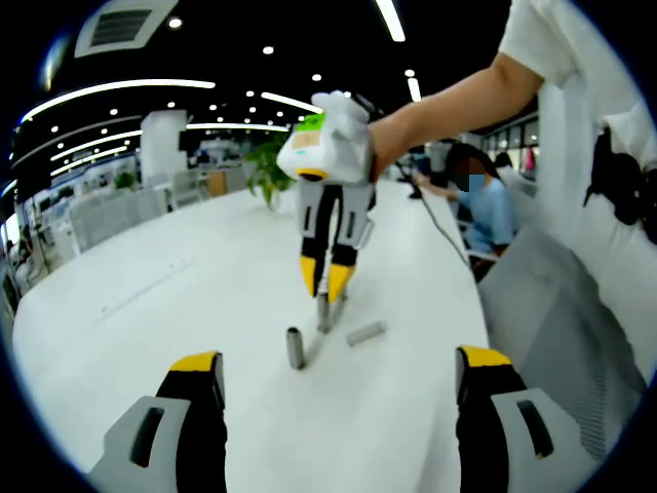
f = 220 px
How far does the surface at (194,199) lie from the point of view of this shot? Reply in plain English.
The distance from the camera to the surface at (194,199) is 255.0 cm.
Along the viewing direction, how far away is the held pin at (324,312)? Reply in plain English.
The z-distance from the camera to the held pin at (324,312) is 25.3 cm.
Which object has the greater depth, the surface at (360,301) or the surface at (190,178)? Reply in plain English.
Comparing how far the surface at (360,301) and the surface at (190,178) are from the camera, the farther is the surface at (190,178).
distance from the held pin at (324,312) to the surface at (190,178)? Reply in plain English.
From the held pin at (324,312) to the surface at (190,178) it is 320.7 cm.
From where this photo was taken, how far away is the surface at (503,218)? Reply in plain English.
Measured from the camera, the surface at (503,218) is 84.1 cm away.
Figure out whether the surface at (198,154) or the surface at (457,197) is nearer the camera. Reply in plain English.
Comparing how far the surface at (457,197) and the surface at (198,154) are from the camera, the nearer is the surface at (457,197).
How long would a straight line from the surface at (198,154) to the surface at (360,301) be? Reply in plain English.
The real-world distance between the surface at (198,154) and the surface at (360,301) is approximately 565.4 cm.
